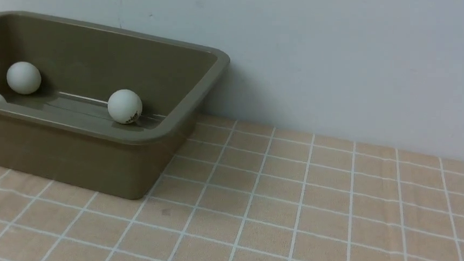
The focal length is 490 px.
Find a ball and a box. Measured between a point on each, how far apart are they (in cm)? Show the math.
Ball: at (22, 72), depth ≈ 59.9 cm
Box: at (46, 134), depth ≈ 42.8 cm
Difference across the image ≈ 12.3 cm
Depth difference = 59.9 − 42.8 = 17.1 cm
Straight-line distance = √(difference across the image² + depth difference²) = √(12.3² + 17.1²) = 21.1 cm
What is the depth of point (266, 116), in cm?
60.7
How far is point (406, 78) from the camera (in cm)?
53.7
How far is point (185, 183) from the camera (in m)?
0.495
